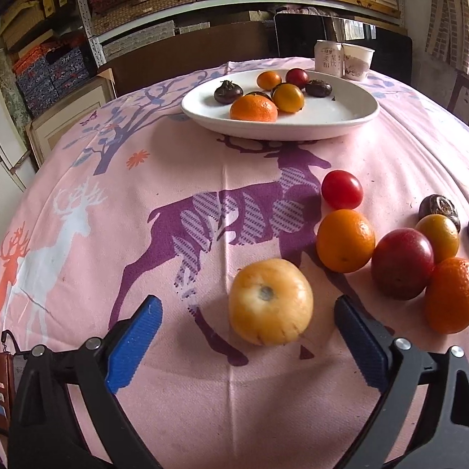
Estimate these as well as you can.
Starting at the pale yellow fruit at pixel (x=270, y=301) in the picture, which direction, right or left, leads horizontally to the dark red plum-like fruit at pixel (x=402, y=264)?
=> right
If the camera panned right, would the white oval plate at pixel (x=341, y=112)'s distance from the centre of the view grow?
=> no
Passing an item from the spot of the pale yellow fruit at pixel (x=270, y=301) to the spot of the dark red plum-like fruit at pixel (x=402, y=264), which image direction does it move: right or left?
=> right
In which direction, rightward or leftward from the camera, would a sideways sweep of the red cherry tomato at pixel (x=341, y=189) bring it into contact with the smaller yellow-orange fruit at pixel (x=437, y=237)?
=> rightward
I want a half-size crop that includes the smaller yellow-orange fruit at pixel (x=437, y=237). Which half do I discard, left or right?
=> left
